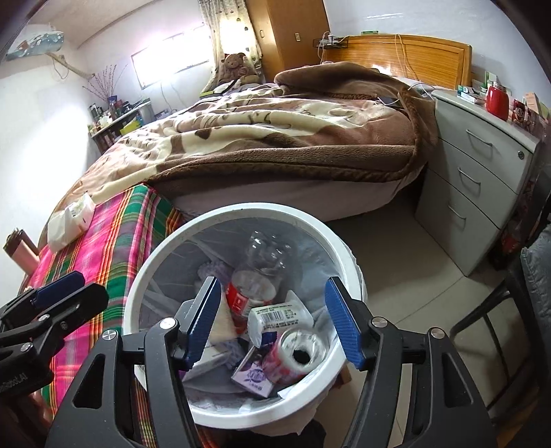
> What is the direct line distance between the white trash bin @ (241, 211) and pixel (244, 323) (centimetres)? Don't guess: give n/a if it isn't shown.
13.7
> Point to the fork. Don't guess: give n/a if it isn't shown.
n/a
